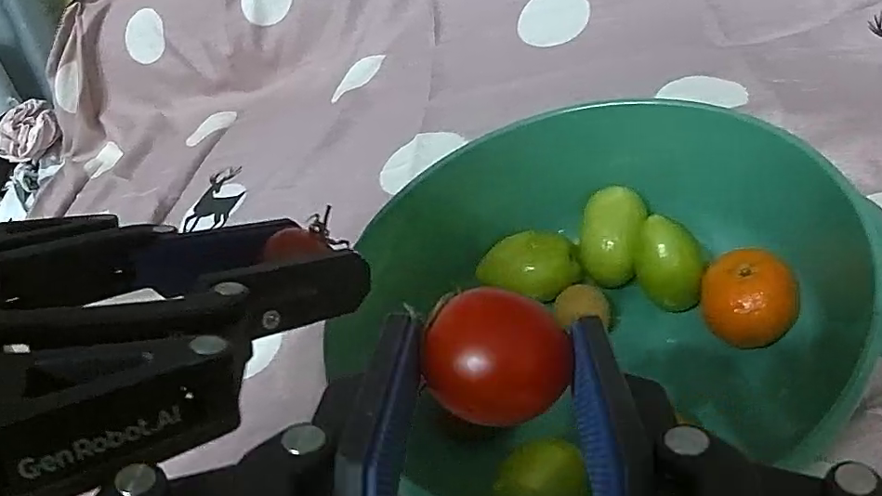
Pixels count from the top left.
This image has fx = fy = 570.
(1) Okay, the orange versus the green plastic bowl: which one's closer to the camera?
Solution: The orange
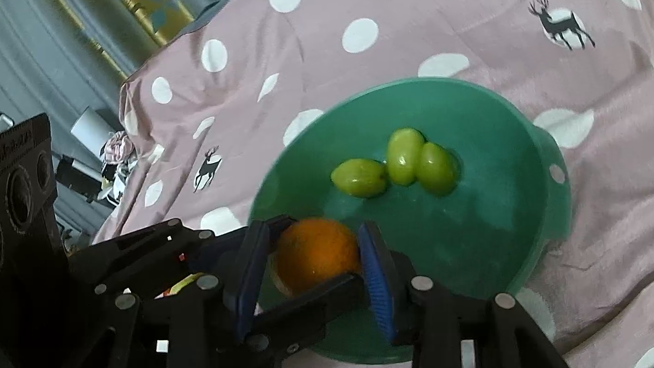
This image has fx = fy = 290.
(2) Okay, the bigger green fruit at x=359, y=177 versus the green plastic bowl: which one's closer to the camera?
Solution: The green plastic bowl
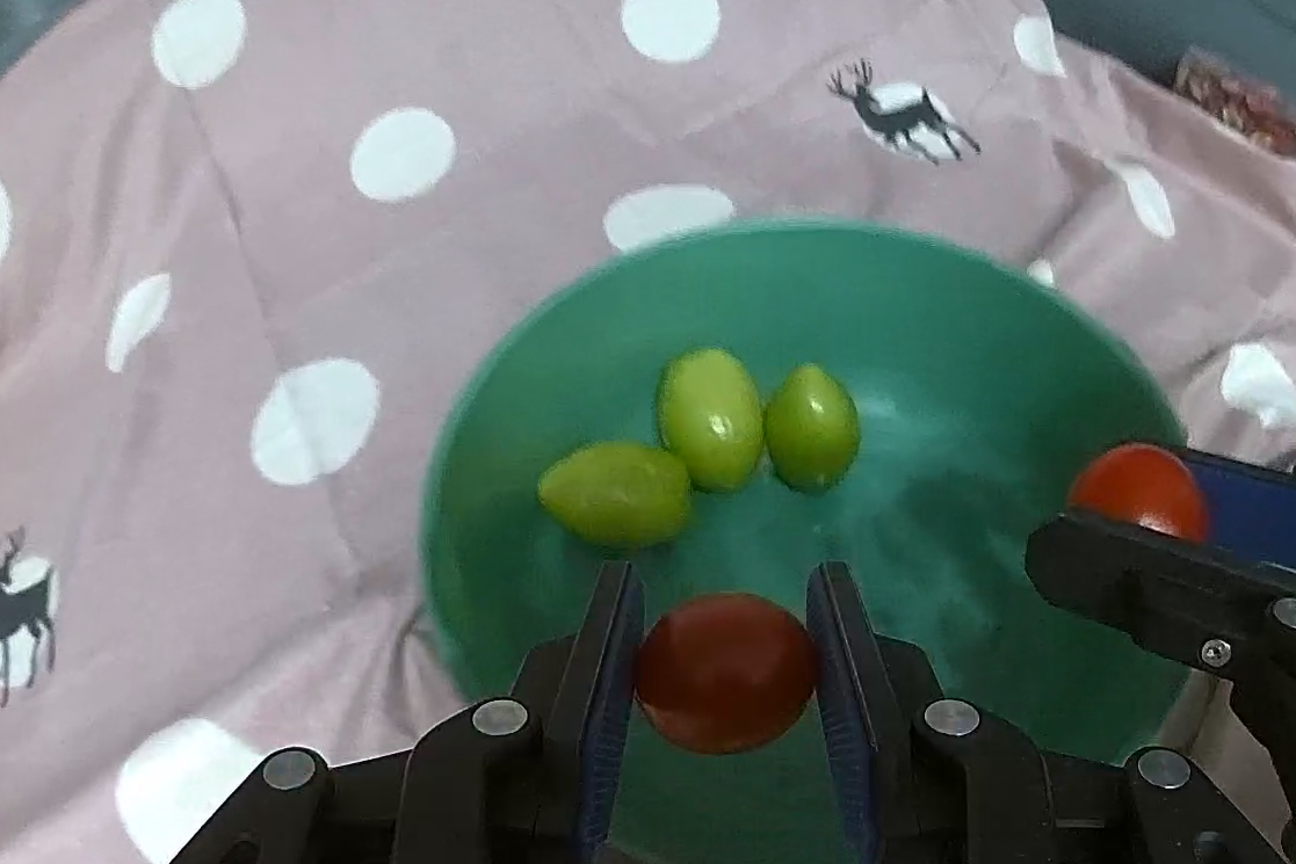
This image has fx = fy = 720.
(3) Okay, the red tomato at x=729, y=666 versus the green fruit at x=709, y=408: which one's closer to the camera?
Solution: The red tomato
